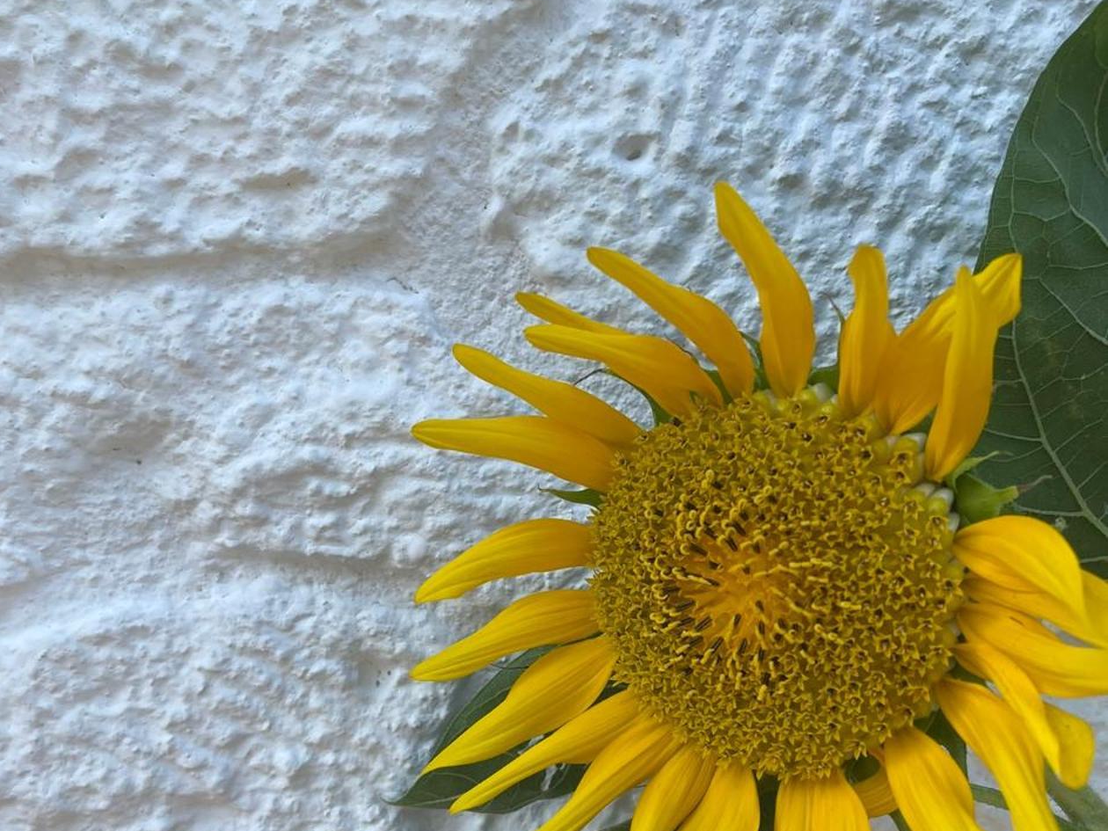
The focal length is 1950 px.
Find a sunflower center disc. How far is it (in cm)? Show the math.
Position in the image: (776, 582)
Opposite edges: (674, 420), (878, 744)
Size in pixels = sqrt((878 - 674)^2 + (744 - 420)^2) = 383 px
Real size ≈ 8.8 cm
Depth = focal length * real size / size in pixels = 1950 * 8.8 / 383 = 44.8 cm
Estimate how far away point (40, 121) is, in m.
0.537
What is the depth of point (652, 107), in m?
0.540
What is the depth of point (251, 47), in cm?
53.6
